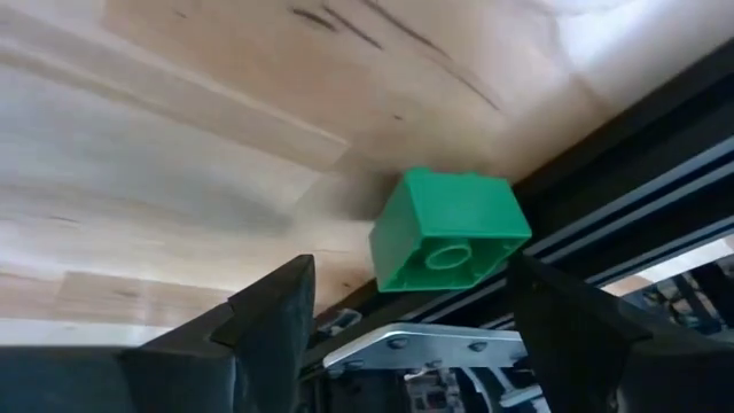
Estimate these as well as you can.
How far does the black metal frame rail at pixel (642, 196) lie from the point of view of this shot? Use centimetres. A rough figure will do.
10 cm
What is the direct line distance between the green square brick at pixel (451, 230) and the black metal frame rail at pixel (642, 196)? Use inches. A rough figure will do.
2 in
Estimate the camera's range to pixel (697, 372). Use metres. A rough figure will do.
0.05 m
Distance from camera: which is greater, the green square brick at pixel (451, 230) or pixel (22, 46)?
the green square brick at pixel (451, 230)
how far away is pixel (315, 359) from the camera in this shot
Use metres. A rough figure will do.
0.17 m
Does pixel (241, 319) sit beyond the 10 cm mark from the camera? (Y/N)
N
